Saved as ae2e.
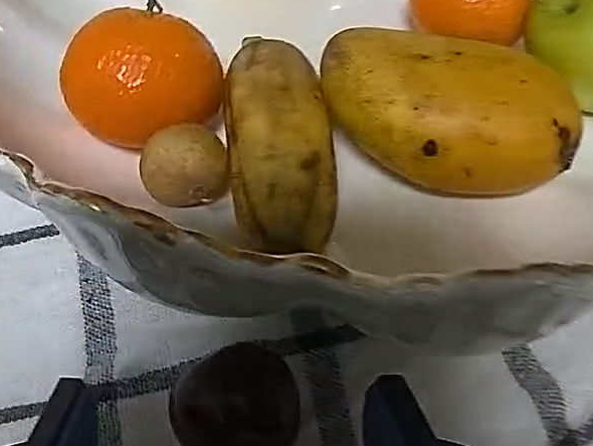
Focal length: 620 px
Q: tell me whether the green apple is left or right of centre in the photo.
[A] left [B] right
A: B
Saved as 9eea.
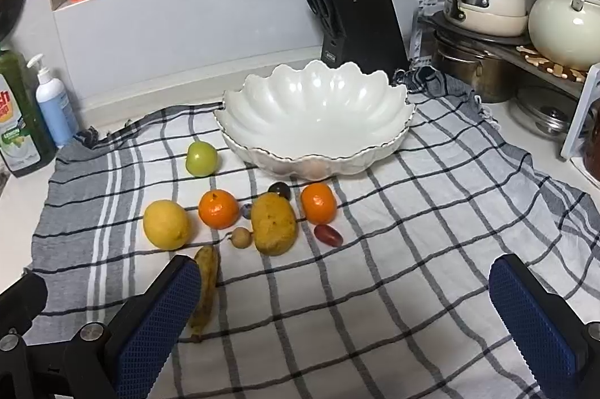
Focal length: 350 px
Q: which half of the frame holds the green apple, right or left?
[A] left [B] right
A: A
